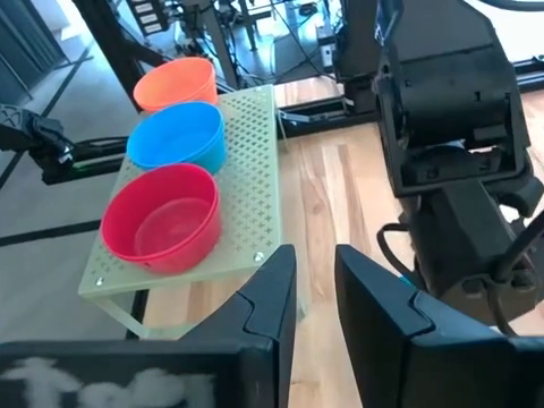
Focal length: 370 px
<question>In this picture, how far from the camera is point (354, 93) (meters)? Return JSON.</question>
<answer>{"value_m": 0.638}</answer>
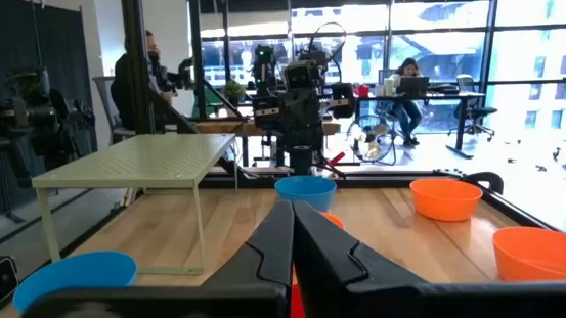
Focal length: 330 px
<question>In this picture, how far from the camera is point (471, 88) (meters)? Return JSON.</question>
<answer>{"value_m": 4.236}</answer>
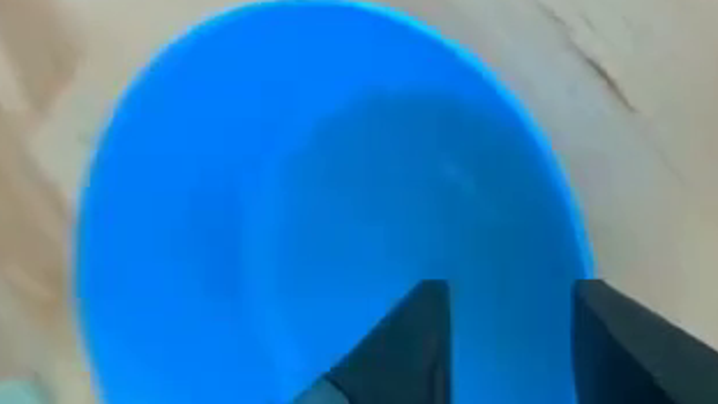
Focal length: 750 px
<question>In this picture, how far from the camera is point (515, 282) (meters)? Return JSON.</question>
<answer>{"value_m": 0.172}</answer>
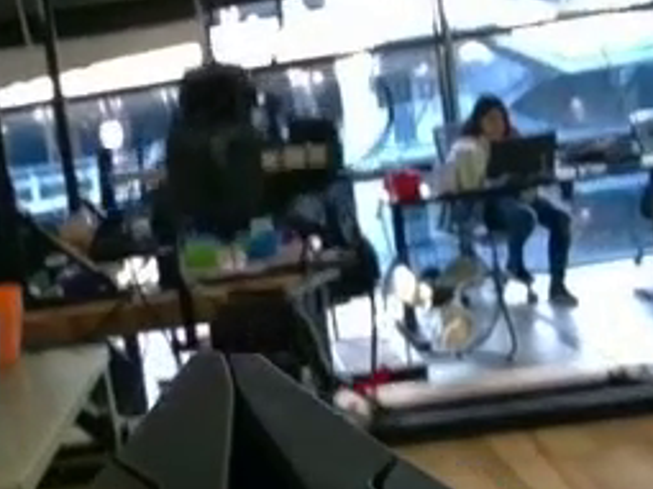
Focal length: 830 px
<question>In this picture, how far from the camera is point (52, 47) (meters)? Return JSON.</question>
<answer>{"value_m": 4.325}</answer>
